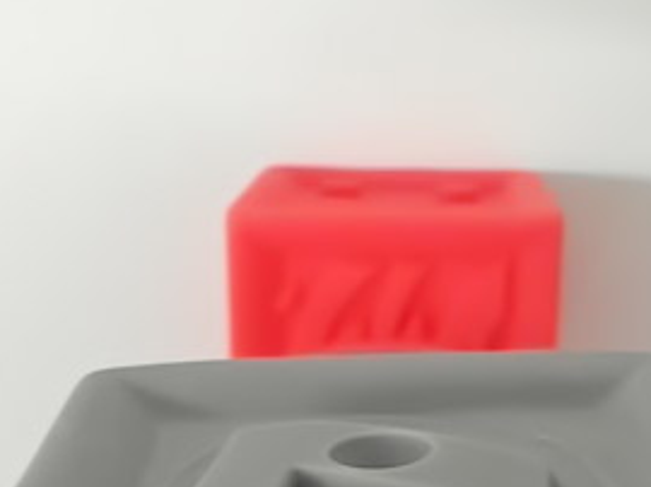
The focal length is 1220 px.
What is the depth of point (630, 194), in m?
0.241
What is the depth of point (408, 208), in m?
0.209
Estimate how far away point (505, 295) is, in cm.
19.7
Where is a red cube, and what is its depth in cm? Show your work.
Position in the image: (350, 259)
Edges: (230, 261), (558, 261)
Apparent size = 558 - 230 = 328 px
Physical size: about 5.3 cm
Depth = focal length * physical size / apparent size = 1220 * 5.3 / 328 = 19.7 cm
